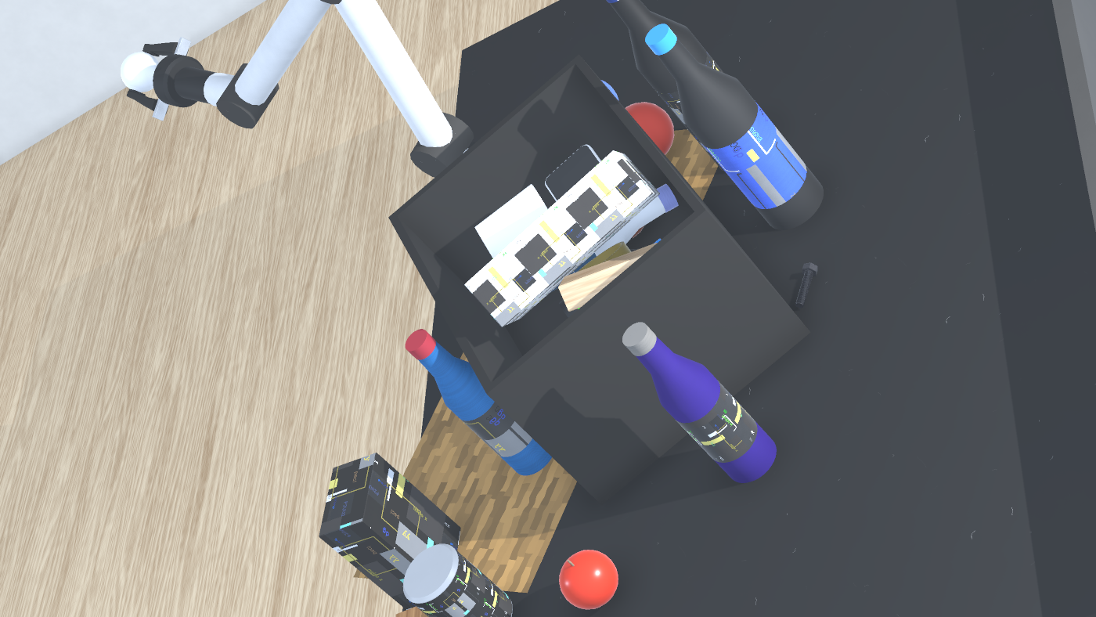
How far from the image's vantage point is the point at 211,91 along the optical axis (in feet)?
9.497

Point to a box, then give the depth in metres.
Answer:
(382, 522), 2.393 metres

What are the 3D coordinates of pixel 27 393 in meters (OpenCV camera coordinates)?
(-1.275, 0.208, 5.303)

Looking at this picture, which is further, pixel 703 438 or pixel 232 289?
pixel 232 289

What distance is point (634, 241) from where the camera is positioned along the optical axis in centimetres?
265.3

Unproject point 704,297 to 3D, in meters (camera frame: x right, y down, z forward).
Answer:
(0.167, -0.012, 2.302)

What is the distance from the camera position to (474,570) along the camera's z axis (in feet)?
7.685

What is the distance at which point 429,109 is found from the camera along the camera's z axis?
8.886 ft

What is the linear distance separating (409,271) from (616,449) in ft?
7.610

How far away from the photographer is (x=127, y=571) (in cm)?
458.1

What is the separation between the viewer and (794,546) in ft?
7.203

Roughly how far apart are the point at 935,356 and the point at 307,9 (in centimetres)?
86.8

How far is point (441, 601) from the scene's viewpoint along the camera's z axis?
2.311 meters

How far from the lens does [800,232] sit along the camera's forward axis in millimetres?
2486

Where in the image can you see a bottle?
[740, 136]

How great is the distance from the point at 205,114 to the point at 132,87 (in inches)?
103.64

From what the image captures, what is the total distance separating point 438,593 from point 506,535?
0.181m

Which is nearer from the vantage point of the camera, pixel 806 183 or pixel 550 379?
pixel 550 379

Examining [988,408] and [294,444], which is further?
[294,444]
